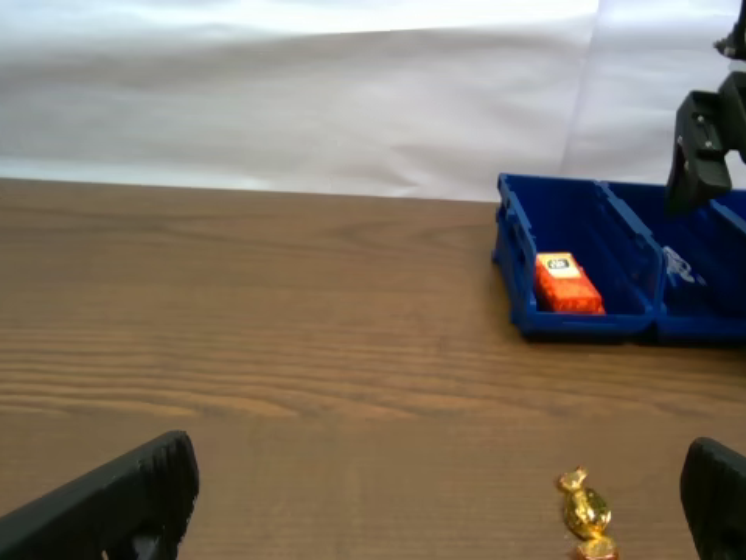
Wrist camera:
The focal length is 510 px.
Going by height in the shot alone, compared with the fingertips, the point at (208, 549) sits lower.
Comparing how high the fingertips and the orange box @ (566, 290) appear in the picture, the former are lower.
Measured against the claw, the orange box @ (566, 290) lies right.
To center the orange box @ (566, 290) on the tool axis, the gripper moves 8.6 cm to the right and 10.3 cm down.
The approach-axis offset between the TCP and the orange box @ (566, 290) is 27.4 cm.
